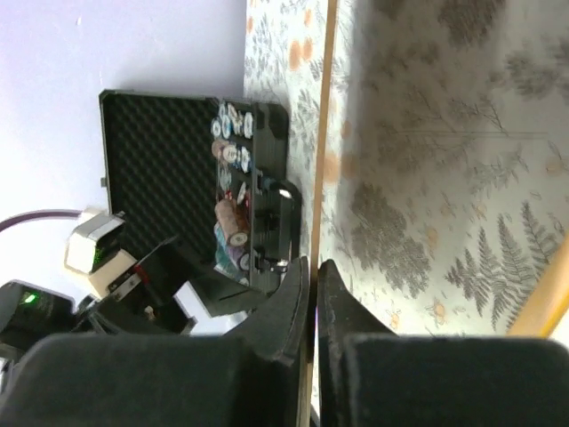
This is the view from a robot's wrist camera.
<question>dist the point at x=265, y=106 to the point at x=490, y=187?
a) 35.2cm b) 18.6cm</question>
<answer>a)</answer>
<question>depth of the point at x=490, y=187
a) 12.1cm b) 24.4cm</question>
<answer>b)</answer>
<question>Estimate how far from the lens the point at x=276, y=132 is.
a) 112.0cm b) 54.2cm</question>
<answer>b)</answer>
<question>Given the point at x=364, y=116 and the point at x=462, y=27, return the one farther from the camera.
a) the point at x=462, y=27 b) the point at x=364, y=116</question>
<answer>b)</answer>
